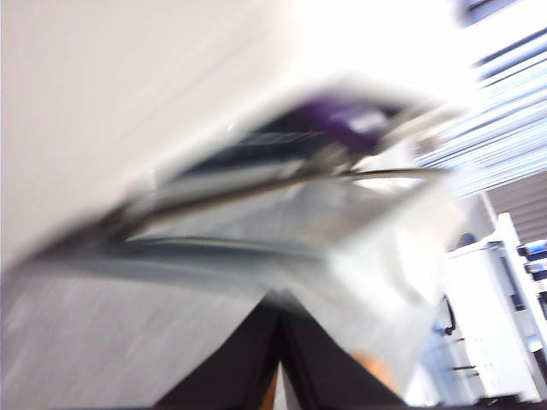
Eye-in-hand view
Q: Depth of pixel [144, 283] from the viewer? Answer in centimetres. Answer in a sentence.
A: Relative to the camera, pixel [144, 283] sits at a depth of 26.6 cm.
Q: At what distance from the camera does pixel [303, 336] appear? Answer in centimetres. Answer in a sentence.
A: The estimated depth of pixel [303, 336] from the camera is 8.8 cm.
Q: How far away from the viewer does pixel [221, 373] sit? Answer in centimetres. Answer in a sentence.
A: From the lens, pixel [221, 373] is about 7.7 cm away.
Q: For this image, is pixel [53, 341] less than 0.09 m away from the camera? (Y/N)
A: N
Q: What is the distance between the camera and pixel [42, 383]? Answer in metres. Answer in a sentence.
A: Pixel [42, 383] appears at a camera distance of 0.201 m.
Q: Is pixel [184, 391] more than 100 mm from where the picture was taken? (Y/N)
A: N
